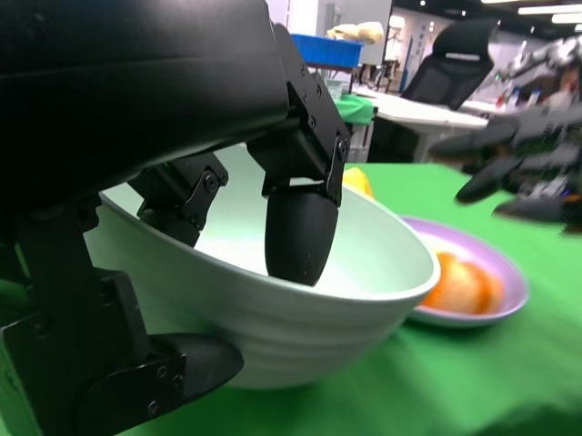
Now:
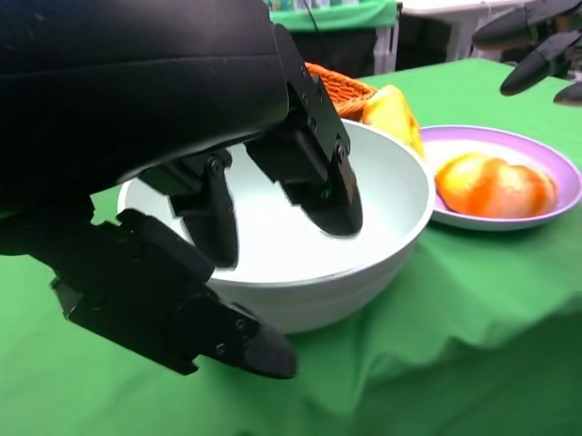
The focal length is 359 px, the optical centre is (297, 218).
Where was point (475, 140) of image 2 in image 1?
[431, 234]
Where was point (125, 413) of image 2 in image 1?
out of view
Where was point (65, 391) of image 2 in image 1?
out of view
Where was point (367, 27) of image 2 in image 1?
[345, 121]
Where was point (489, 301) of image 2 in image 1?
[431, 401]
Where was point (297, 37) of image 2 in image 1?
hidden
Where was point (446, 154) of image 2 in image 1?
hidden
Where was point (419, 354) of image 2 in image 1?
out of view
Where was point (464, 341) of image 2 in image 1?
out of view
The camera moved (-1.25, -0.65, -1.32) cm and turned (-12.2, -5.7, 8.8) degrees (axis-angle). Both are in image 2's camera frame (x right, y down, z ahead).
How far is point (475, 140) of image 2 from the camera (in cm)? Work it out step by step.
In image 1: (431, 234)
Lens distortion: small
Corrected for the turn = (431, 234) rotated by (12.2, 5.7, -8.8) degrees = (471, 131)
Disparity in y = 131 − 140 = -9 px, too small to triangulate
Depth ≈ 44.7 cm
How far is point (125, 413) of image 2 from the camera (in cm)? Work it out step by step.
In image 1: out of view, so can't triangulate
Depth ≈ 21.4 cm
